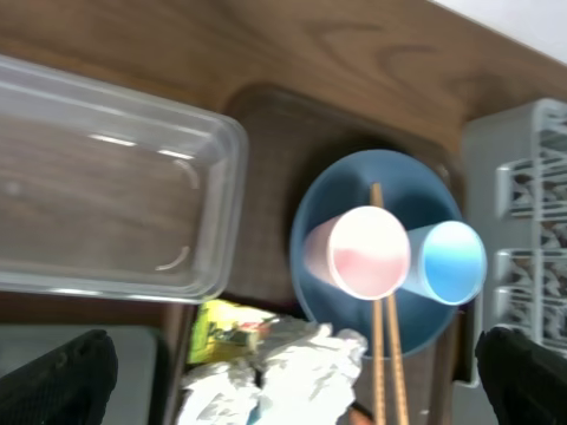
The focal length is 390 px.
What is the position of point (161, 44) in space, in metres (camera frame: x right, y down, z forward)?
(-0.114, -0.157, 0.361)

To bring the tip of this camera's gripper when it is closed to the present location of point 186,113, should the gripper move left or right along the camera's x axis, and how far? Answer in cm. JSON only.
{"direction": "left", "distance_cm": 7.0}

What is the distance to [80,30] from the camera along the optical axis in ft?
1.108

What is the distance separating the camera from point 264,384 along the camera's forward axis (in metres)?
0.315

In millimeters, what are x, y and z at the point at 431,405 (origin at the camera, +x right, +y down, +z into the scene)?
(167, 217, 423)

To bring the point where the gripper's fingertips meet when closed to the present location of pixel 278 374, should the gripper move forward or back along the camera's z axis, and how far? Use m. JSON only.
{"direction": "forward", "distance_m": 0.216}

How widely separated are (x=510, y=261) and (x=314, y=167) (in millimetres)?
233

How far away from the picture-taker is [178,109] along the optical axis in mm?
268

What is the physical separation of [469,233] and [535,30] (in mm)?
354

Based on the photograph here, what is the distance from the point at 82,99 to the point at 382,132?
306 mm

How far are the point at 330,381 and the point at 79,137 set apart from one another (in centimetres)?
29.0

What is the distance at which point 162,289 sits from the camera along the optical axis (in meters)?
0.262

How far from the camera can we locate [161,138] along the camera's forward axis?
327mm

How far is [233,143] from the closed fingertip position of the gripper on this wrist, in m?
0.203

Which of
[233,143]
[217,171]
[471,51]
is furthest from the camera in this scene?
[471,51]

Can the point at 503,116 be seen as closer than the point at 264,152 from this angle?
No

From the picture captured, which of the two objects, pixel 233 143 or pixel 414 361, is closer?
pixel 233 143

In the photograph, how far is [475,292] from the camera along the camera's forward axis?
1.161 feet

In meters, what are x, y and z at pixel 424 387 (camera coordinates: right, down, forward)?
(0.160, 0.199, 0.427)

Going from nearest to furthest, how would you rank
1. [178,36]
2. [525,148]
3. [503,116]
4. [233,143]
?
[233,143]
[178,36]
[525,148]
[503,116]

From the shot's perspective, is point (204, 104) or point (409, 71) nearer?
point (204, 104)

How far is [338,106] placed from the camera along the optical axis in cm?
42.1

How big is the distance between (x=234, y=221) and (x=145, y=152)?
0.130 meters

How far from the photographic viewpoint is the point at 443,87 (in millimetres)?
481

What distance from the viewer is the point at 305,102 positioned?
40.8cm

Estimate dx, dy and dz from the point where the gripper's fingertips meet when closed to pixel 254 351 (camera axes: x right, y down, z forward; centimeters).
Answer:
(-2.9, 9.6, 26.5)

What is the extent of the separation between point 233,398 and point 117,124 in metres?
0.237
